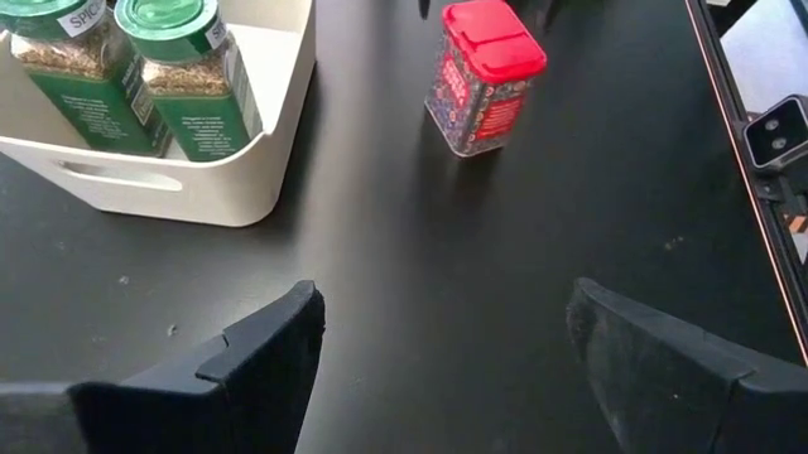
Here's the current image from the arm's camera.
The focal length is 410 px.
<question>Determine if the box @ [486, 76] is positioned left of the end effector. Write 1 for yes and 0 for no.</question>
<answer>0</answer>
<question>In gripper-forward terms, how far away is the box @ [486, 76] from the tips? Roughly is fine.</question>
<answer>about 0.16 m</answer>
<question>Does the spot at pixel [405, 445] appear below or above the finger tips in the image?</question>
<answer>below</answer>
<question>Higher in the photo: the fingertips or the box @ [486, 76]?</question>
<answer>the box @ [486, 76]</answer>
